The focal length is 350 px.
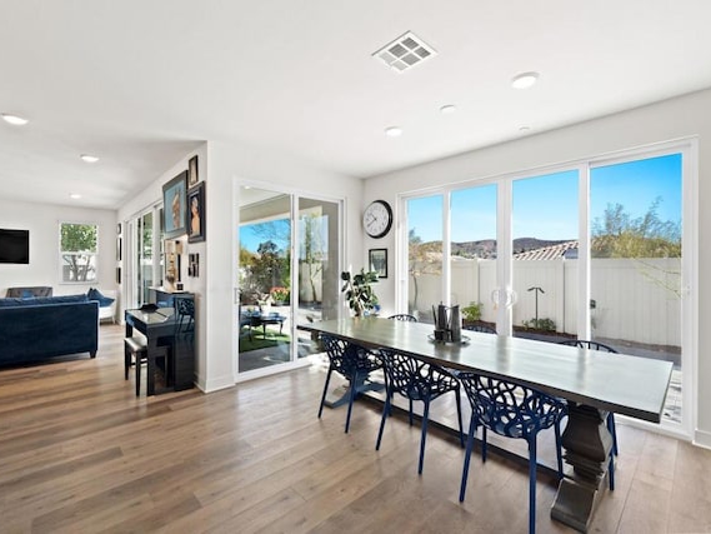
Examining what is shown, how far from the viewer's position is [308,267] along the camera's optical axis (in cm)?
469

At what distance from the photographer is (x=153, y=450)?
2460 millimetres

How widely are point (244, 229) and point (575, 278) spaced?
11.3ft

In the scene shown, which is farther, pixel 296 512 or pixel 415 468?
pixel 415 468

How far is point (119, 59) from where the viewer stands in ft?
6.96

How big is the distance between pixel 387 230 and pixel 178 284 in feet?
9.29

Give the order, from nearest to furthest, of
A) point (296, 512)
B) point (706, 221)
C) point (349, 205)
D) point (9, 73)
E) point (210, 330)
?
1. point (296, 512)
2. point (9, 73)
3. point (706, 221)
4. point (210, 330)
5. point (349, 205)

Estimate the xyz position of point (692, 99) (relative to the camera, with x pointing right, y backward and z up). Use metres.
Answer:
(2.50, -2.70, 1.24)

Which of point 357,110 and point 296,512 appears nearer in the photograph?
point 296,512

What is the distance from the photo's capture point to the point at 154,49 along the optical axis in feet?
6.67

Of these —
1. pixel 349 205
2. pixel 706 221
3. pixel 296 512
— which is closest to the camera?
pixel 296 512

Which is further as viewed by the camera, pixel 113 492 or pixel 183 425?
pixel 183 425

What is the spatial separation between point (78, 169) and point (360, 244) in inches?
155

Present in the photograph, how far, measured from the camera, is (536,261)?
3.64 m

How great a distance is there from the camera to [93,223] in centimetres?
762

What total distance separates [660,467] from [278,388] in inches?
124

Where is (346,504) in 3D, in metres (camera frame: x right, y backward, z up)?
(-0.05, -1.96, -1.32)

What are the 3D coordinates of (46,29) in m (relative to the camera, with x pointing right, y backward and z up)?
(-1.67, -1.84, 1.28)

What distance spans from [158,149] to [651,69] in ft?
14.3

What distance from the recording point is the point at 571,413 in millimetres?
1980

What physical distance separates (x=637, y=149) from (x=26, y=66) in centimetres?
453

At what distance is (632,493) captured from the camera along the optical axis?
2116 mm

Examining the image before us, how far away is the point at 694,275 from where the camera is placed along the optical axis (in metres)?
2.71
